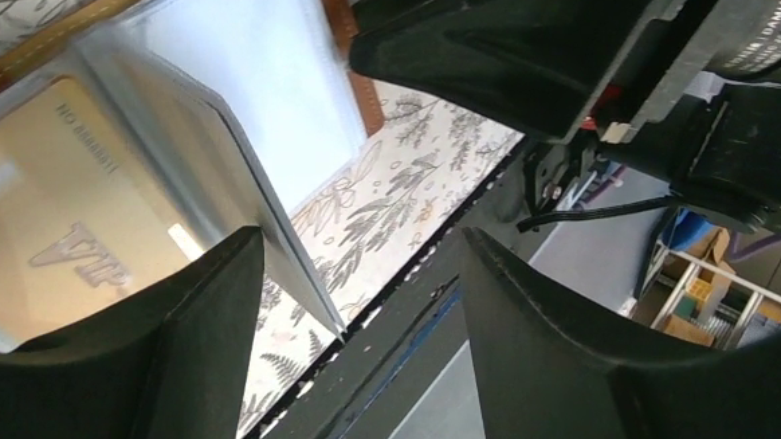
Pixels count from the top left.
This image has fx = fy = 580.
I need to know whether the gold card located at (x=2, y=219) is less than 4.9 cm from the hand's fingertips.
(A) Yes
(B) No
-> B
